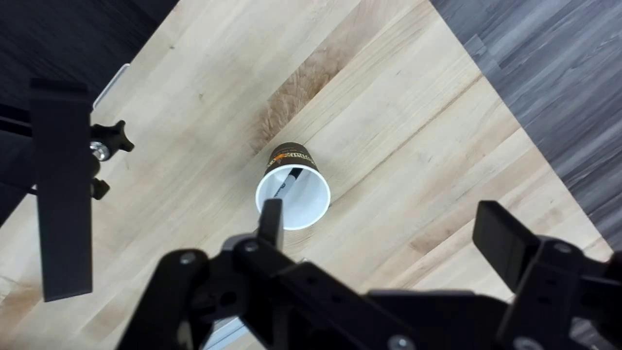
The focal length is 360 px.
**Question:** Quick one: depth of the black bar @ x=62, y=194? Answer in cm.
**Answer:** 25.9 cm.

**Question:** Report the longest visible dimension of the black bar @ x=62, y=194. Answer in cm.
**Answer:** 16.7 cm.

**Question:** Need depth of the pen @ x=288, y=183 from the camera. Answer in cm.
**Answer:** 45.7 cm.

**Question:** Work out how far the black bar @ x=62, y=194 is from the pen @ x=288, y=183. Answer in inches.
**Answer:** 9.8 in.

